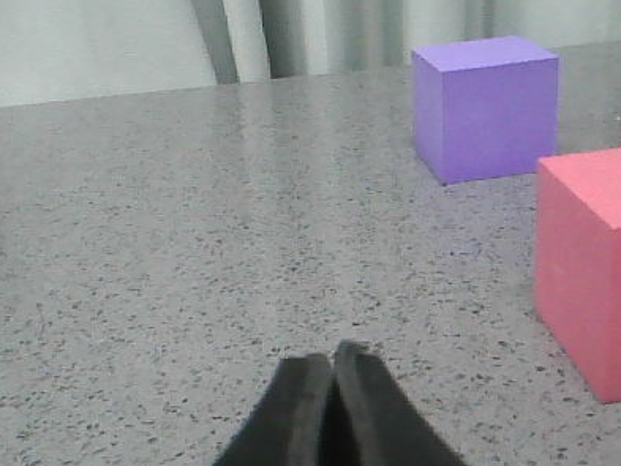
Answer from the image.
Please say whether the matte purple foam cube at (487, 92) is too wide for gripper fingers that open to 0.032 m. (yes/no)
yes
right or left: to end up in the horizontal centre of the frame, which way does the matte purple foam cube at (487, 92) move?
left
